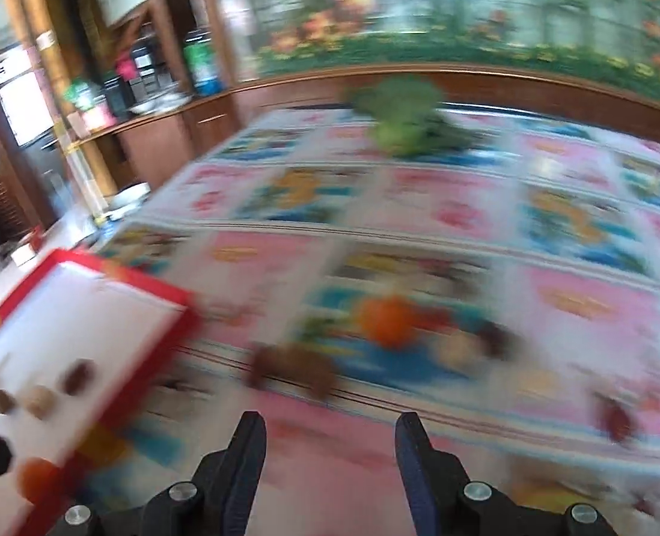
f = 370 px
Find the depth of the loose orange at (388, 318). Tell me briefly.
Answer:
The loose orange at (388, 318) is at a depth of 0.202 m.
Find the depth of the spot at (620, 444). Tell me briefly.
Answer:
The spot at (620, 444) is at a depth of 0.135 m.
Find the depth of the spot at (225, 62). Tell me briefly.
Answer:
The spot at (225, 62) is at a depth of 1.301 m.
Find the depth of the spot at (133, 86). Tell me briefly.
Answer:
The spot at (133, 86) is at a depth of 1.447 m.
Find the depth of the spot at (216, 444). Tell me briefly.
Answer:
The spot at (216, 444) is at a depth of 0.183 m.
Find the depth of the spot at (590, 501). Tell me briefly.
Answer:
The spot at (590, 501) is at a depth of 0.118 m.
